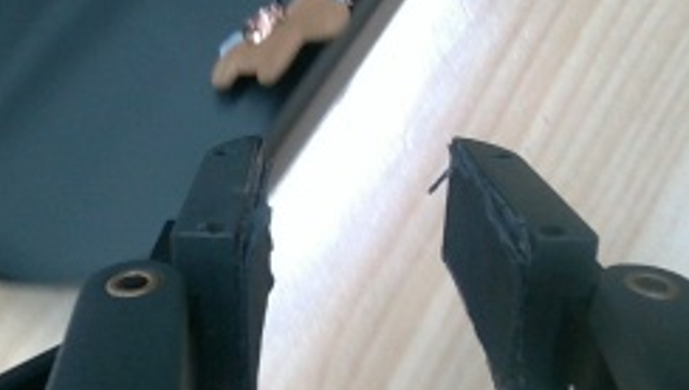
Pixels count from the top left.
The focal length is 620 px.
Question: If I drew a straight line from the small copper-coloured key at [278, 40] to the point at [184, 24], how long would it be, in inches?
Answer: About 1.9 inches

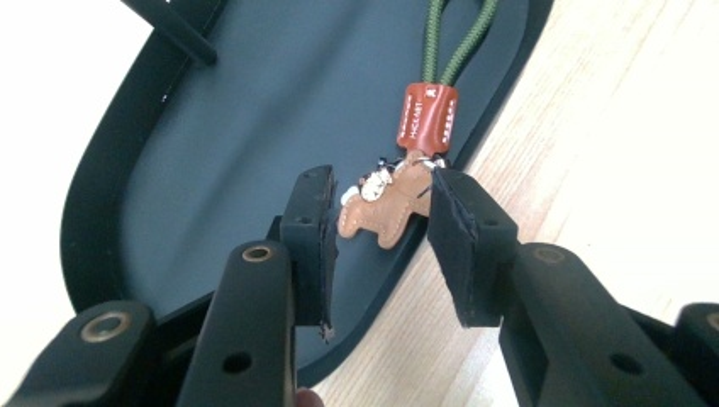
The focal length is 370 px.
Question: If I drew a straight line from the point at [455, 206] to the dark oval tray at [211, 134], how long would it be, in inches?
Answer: About 6.0 inches

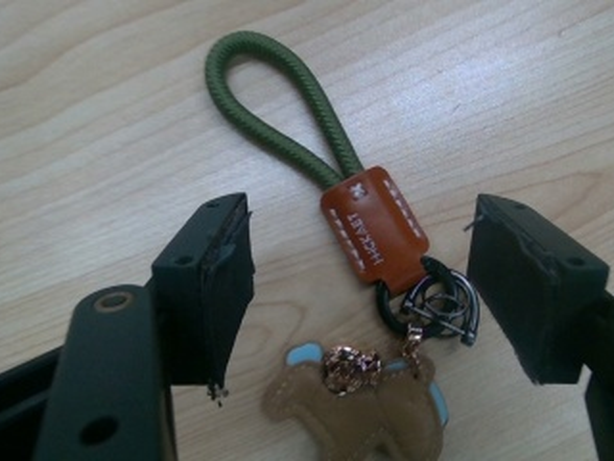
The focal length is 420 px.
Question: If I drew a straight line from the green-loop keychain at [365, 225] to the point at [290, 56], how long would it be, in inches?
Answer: About 2.5 inches

